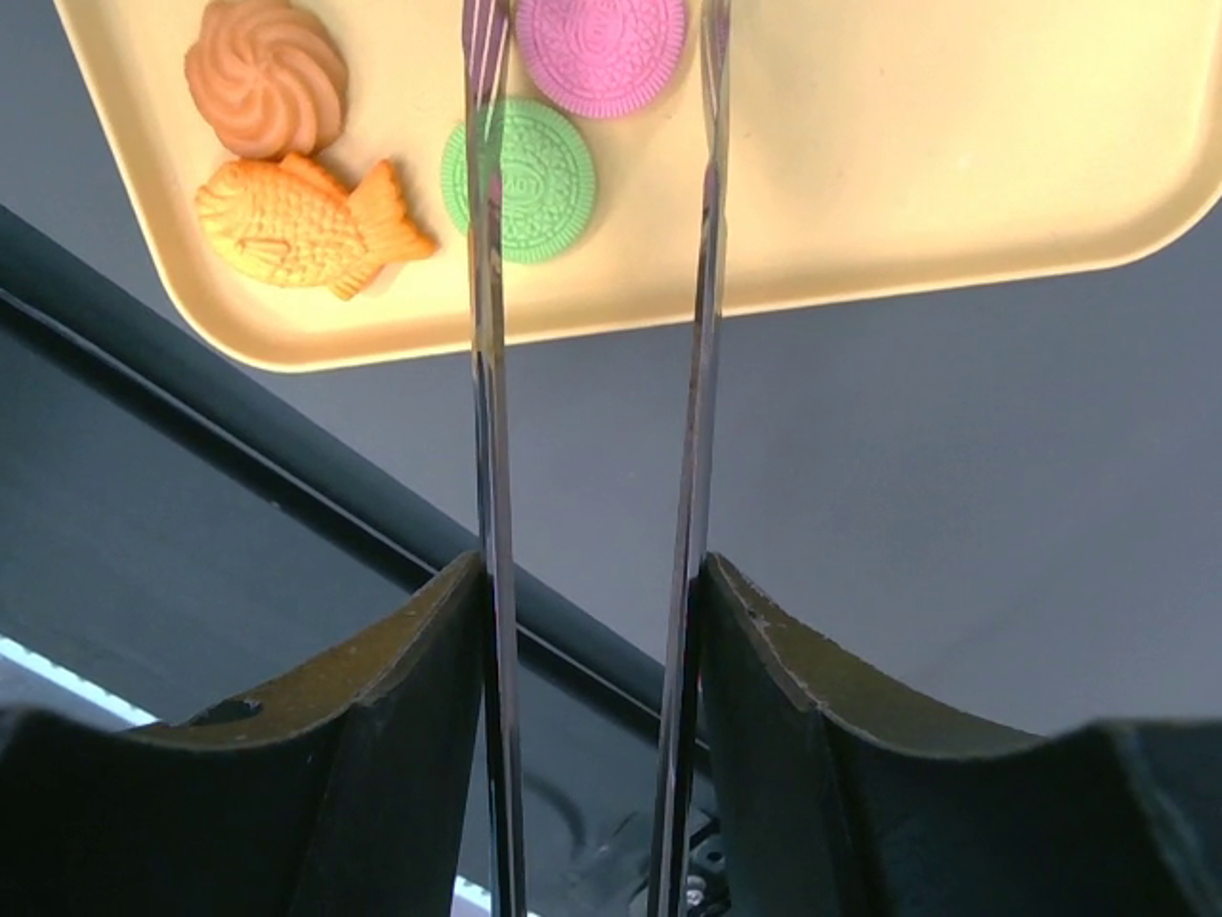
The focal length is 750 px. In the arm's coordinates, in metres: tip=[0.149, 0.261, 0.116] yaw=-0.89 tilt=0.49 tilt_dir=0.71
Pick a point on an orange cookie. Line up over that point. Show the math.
Orange cookie: pixel (287, 224)
Going straight down, the gripper lands at: (600, 404)
Error right in the image ≈ -0.087 m
Error up in the image ≈ 0.058 m
Image right, in the arm's axes = (cos(yaw), sin(yaw)) = (cos(-0.89), sin(-0.89)) = (0.629, -0.777)
Image up, in the arm's axes = (-sin(yaw), cos(yaw)) = (0.777, 0.629)
Move = error right × image right + error up × image up = -0.087 × (0.629, -0.777) + 0.058 × (0.777, 0.629) = (-0.010, 0.104) m
Target = tip + move = (0.149, 0.261) + (-0.010, 0.104) = (0.139, 0.365) m
Length of the move = √((-0.010)² + 0.104²) = 0.104 m
Lined up already (within 0.02 m)? 0.104 ≥ 0.02, so no
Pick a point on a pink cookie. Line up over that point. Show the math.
Pink cookie: pixel (600, 58)
Going straight down, the gripper lands at: (600, 404)
Error right in the image ≈ -0.001 m
Error up in the image ≈ 0.101 m
Image right, in the arm's axes = (cos(yaw), sin(yaw)) = (cos(-0.89), sin(-0.89)) = (0.629, -0.777)
Image up, in the arm's axes = (-sin(yaw), cos(yaw)) = (0.777, 0.629)
Move = error right × image right + error up × image up = -0.001 × (0.629, -0.777) + 0.101 × (0.777, 0.629) = (0.078, 0.064) m
Target = tip + move = (0.149, 0.261) + (0.078, 0.064) = (0.227, 0.325) m
Length of the move = √(0.078² + 0.064²) = 0.101 m
Lined up already (within 0.02 m)? 0.101 ≥ 0.02, so no
